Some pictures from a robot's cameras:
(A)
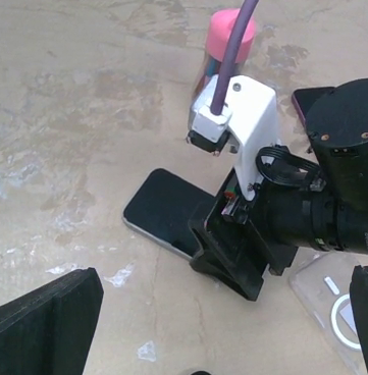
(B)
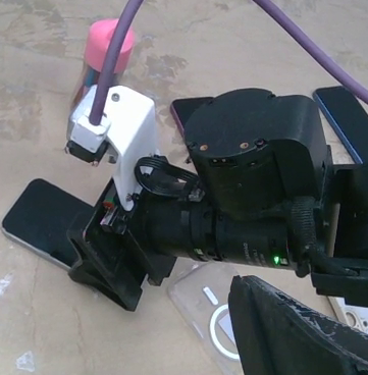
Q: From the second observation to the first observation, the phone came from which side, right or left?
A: left
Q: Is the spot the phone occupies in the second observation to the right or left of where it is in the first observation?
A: left
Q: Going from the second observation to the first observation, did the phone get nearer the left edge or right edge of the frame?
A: right edge
